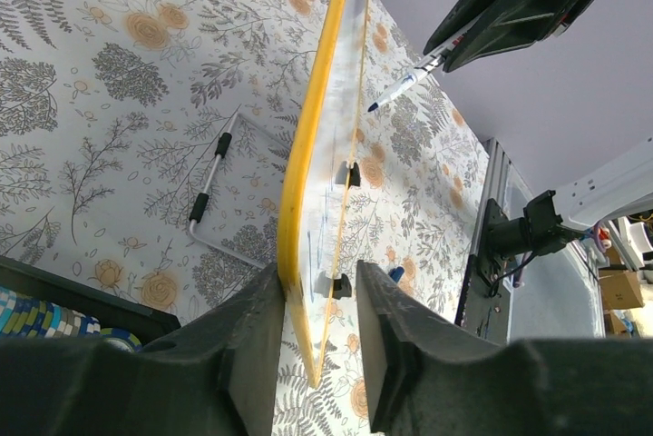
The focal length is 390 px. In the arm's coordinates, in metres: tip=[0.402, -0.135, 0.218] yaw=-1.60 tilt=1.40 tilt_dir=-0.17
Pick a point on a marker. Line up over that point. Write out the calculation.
Marker: at (433, 59)
Spot straight below the gripper: (151, 343)
Gap right in the image ≈ 0.065 m
Gap up in the image ≈ 0.144 m
Image right, in the arm's axes = (cos(yaw), sin(yaw)) = (cos(-1.60), sin(-1.60)) = (-0.029, -1.000)
Image up, in the arm's axes = (-sin(yaw), cos(yaw)) = (1.000, -0.029)
Move = gap right × image right + gap up × image up = 0.065 × (-0.029, -1.000) + 0.144 × (1.000, -0.029) = (0.142, -0.069) m
New position = tip + move = (0.402, -0.135) + (0.142, -0.069) = (0.544, -0.204) m
Length of the move = √(0.142² + (-0.069)²) = 0.158 m
Lined up before the move (within 0.02 m)? 0.158 ≥ 0.02, so no
